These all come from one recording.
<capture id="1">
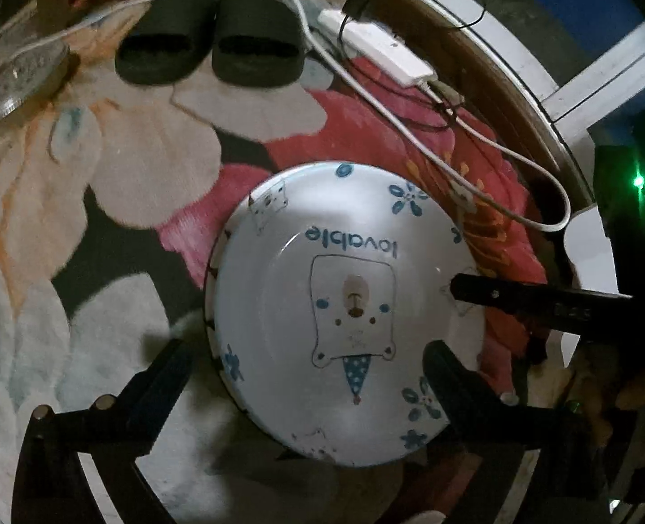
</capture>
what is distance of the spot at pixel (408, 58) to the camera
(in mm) 308
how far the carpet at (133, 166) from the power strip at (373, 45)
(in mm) 333
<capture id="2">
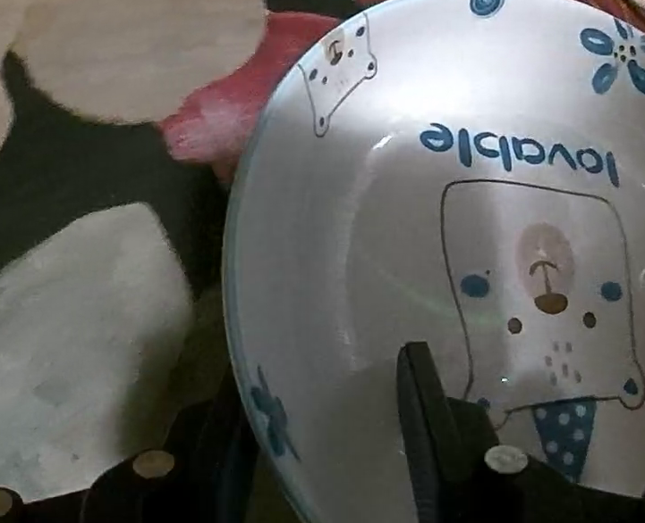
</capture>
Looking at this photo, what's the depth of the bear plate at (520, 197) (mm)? 156
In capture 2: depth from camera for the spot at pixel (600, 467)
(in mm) 135
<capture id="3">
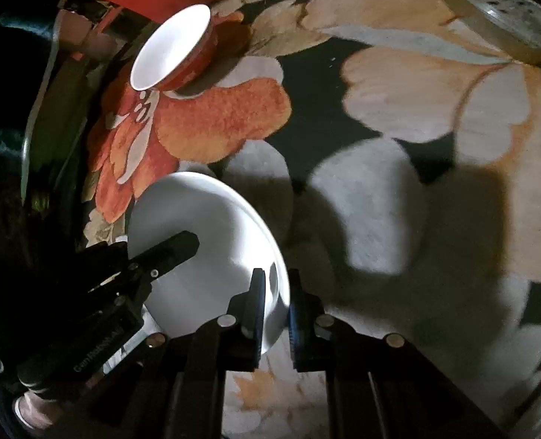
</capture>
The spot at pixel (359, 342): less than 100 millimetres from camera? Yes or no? yes
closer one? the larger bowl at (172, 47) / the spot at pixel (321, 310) spot at pixel (321, 310)
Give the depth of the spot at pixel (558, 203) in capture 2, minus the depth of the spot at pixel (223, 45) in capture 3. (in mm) -28
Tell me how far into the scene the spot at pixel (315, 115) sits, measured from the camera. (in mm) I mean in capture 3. 145
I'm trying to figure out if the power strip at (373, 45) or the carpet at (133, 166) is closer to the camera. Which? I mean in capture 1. carpet
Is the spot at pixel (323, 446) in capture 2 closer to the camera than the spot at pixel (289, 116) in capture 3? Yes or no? yes
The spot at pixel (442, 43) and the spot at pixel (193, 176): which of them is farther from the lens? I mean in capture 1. spot at pixel (442, 43)
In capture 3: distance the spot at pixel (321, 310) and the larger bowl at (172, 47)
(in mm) 284
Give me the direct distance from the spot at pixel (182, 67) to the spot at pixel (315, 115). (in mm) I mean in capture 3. 118
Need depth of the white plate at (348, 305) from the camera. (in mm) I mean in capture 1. 173
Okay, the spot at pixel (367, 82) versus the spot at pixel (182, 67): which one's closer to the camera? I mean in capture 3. spot at pixel (367, 82)
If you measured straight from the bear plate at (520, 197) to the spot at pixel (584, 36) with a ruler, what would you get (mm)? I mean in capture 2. 59
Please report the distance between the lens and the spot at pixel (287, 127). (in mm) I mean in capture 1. 221
